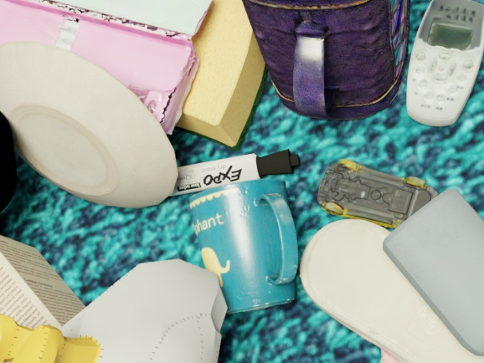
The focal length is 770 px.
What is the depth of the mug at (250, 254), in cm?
64.1
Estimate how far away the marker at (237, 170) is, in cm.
70.0
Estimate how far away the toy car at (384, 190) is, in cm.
66.4
